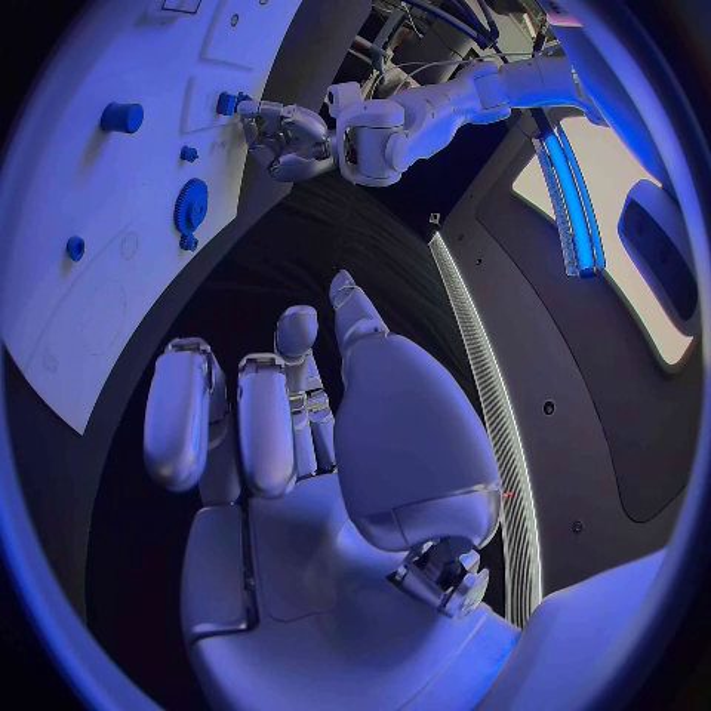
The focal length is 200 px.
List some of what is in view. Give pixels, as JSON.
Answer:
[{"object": "board", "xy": [105, 267]}]

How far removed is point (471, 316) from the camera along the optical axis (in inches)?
73.42

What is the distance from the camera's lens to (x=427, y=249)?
8.866ft

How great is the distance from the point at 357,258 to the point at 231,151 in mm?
1260

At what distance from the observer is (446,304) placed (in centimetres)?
209.3

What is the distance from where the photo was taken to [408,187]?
2397mm

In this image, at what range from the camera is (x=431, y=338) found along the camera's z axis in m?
1.522

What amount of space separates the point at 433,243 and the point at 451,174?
0.916 metres

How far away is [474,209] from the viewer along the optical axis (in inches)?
81.63

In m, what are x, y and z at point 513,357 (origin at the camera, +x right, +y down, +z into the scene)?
(1.352, 0.023, 1.324)

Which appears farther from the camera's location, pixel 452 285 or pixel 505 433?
pixel 452 285

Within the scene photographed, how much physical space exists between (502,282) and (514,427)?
1.098 meters

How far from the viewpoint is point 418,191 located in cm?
242.0

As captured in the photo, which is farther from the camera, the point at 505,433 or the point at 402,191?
the point at 402,191

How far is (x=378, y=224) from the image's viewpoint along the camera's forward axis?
199.3 cm

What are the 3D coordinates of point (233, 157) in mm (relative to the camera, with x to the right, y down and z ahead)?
(-185, -250, 226)

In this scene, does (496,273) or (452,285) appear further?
(452,285)

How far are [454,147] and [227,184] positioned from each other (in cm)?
314.8
